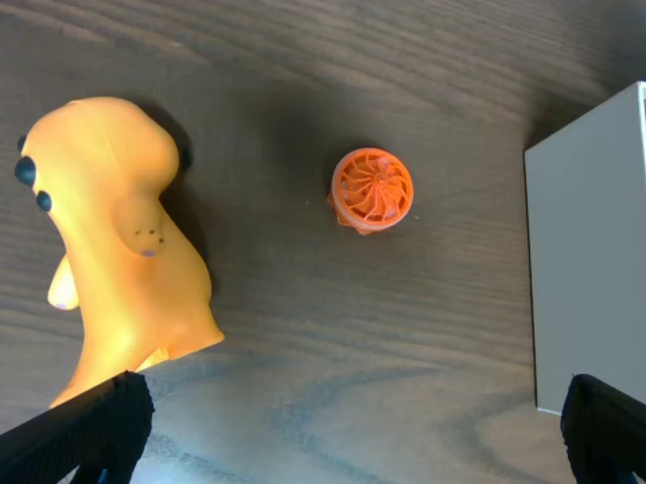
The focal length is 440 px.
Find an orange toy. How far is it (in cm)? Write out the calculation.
Position in the image: (372, 183)
Opposite edges: (353, 151), (386, 227)
Span in the image = sqrt((386 - 353)^2 + (227 - 151)^2) = 83 px
Real span ≈ 5.1 cm
Depth = focal length * real span / span in the image = 440 * 5.1 / 83 = 27.0 cm
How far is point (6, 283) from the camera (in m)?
0.231
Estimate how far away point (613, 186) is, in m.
0.245
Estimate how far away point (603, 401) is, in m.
0.080
